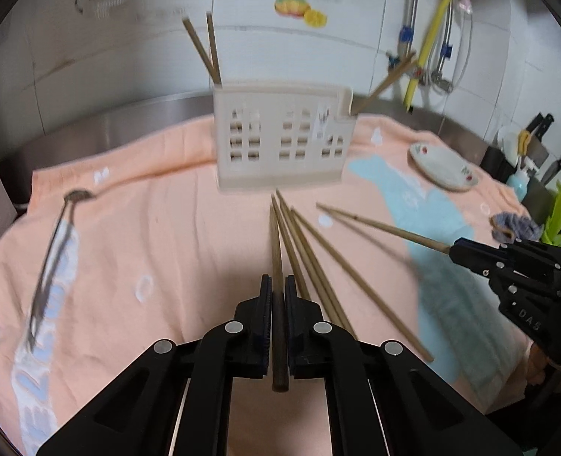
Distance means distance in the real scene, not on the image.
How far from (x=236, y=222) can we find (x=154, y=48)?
302 millimetres

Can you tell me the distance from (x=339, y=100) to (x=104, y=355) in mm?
369

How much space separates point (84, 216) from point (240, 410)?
11.80 inches

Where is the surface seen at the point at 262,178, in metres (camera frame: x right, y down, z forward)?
(-0.025, -0.066, 0.301)

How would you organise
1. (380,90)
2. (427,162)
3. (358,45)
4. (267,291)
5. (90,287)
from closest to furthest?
(267,291), (90,287), (380,90), (358,45), (427,162)

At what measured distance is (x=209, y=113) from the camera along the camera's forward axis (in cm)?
31.9

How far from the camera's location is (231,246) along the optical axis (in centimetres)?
23.8

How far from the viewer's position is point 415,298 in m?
0.209

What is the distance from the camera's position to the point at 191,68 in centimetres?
27.9

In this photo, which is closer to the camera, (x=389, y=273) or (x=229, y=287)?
(x=229, y=287)

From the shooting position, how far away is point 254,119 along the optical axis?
0.791ft

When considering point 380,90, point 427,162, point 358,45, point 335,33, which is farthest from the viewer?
point 427,162

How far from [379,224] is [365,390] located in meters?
0.256

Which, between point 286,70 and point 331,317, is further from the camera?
point 286,70

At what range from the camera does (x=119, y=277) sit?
18.9cm

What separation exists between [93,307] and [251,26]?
430mm

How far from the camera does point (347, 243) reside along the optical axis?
0.846ft

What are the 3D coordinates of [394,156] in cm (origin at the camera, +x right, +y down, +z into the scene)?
(25.5, -15.9, 45.2)

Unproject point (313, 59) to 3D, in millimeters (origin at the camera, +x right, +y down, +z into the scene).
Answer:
(59, -302, 330)

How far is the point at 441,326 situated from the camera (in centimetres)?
18.3

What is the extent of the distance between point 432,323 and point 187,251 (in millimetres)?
268

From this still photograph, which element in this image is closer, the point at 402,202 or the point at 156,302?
the point at 156,302

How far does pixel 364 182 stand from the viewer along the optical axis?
35.9cm
